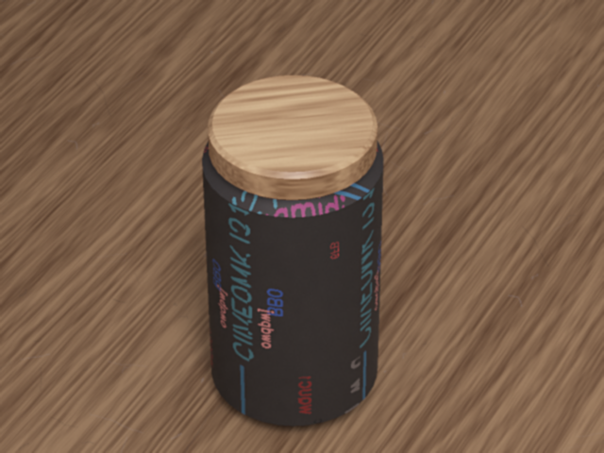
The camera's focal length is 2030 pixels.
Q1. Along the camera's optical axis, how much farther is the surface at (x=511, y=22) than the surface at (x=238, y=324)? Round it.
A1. ~29 centimeters.

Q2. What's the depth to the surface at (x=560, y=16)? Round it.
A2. ~119 centimeters.

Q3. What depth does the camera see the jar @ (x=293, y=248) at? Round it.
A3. ~86 centimeters.

